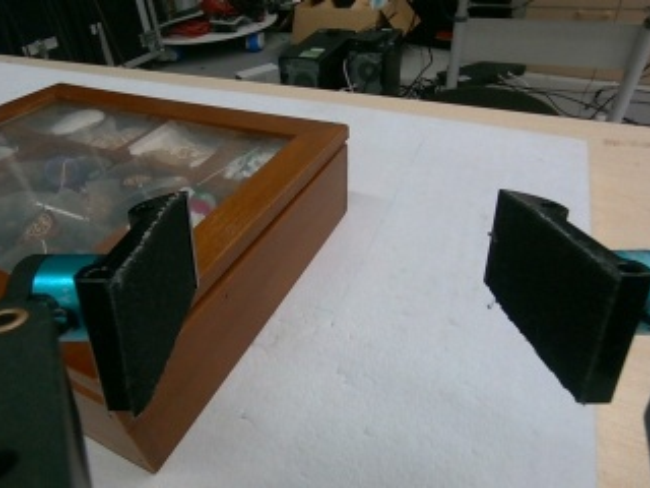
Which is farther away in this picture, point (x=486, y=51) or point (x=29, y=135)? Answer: Point (x=486, y=51).
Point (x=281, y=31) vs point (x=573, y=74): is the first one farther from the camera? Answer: Yes.
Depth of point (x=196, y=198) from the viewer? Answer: 228 mm.
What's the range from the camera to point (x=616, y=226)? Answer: 303 mm.
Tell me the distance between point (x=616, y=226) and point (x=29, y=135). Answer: 404 mm.
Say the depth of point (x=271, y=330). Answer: 225 mm.
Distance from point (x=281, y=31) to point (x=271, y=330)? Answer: 3405 mm.
